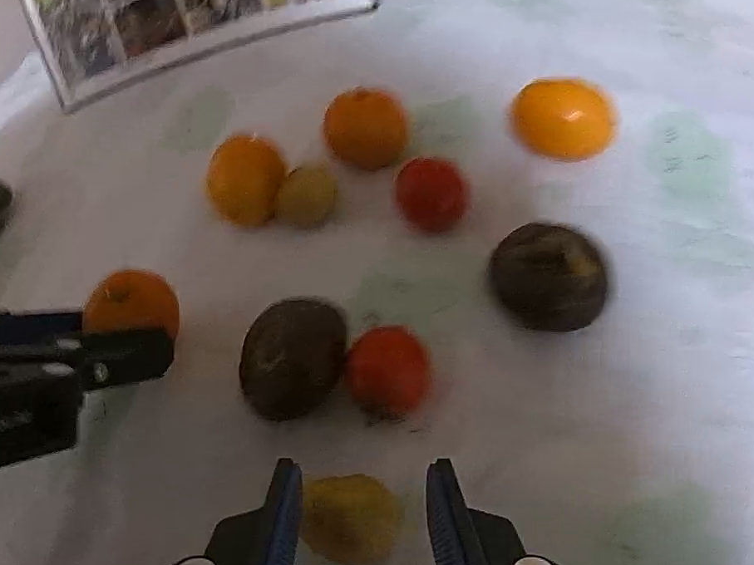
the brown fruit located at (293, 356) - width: 1.3 in.
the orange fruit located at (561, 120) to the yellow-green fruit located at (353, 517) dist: 6.6 in.
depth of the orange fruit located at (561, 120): 7.1 in.
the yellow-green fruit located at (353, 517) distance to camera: 5.1 in.
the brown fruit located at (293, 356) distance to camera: 6.0 in.
